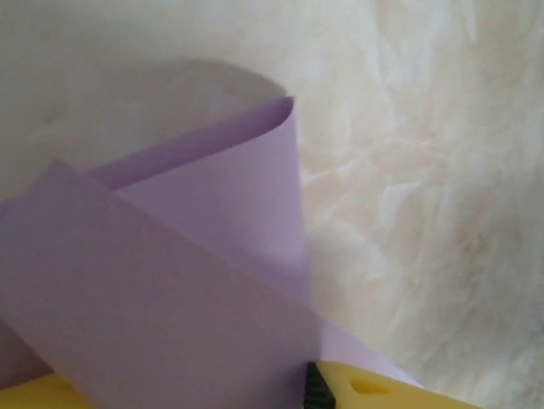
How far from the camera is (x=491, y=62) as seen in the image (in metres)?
0.181

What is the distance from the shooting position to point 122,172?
0.280 feet

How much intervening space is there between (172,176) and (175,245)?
0.055ft

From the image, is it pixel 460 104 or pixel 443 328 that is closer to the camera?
pixel 460 104

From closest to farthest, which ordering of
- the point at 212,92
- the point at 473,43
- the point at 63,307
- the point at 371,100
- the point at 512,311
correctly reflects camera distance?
the point at 63,307 < the point at 212,92 < the point at 371,100 < the point at 473,43 < the point at 512,311

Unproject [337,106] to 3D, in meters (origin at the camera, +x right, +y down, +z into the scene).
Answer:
(0.016, -0.024, 0.125)

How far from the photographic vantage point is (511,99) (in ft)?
0.656

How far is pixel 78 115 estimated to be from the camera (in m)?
0.078

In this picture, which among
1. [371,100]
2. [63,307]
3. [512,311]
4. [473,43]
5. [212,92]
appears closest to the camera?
[63,307]

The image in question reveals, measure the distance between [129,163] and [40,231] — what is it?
20mm

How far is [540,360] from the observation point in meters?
0.319

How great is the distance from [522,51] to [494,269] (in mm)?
90

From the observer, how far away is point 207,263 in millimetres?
82

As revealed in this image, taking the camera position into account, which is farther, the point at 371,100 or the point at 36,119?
the point at 371,100

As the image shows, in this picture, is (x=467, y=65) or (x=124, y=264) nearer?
(x=124, y=264)

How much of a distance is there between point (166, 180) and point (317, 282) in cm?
5.9

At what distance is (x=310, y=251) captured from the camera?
0.130 metres

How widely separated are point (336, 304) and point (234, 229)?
0.050m

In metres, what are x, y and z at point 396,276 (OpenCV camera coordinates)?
(0.039, 0.023, 0.165)

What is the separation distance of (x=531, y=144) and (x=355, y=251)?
0.125 m

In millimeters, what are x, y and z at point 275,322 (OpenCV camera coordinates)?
(1, 21, 89)

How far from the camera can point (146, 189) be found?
8.9 cm

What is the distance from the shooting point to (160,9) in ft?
0.276
